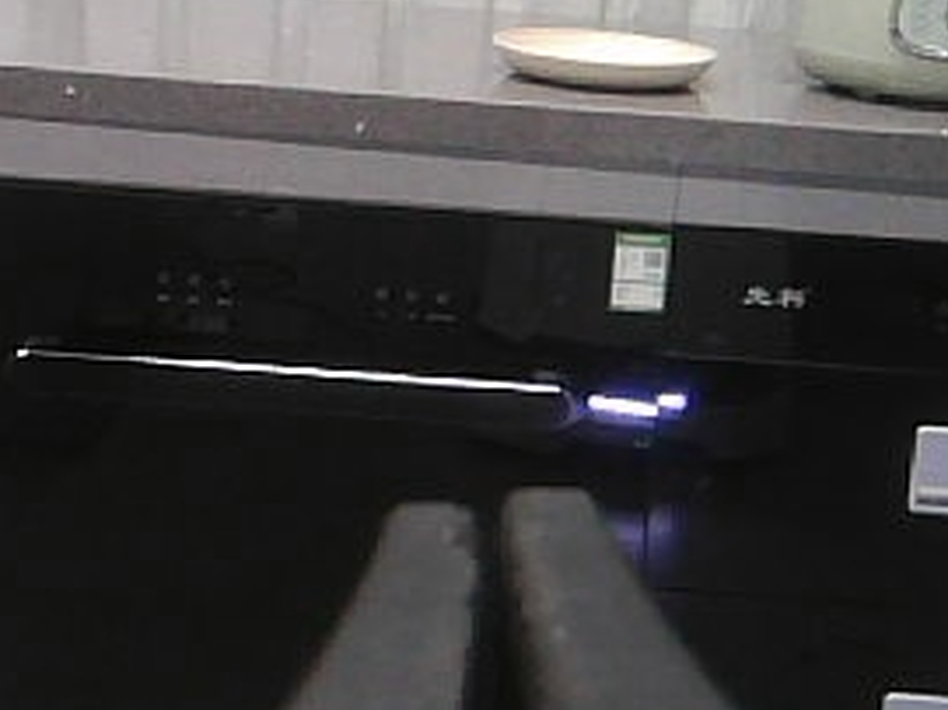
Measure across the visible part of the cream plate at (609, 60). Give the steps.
Actual span ≈ 17.8 cm
Edge pixels: (493, 47), (709, 72)
Apparent span = √((709 - 493)² + (72 - 47)²) = 217 px
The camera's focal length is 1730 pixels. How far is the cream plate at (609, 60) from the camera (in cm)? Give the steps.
Distance = focal length × actual span / apparent span = 1730 × 17.8 / 217 = 141.9 cm
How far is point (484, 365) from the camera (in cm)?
137.2
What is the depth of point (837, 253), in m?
1.355
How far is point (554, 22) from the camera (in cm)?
187.8
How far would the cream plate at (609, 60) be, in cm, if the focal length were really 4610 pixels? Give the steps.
Distance = focal length × actual span / apparent span = 4610 × 17.8 / 217 = 378.1 cm
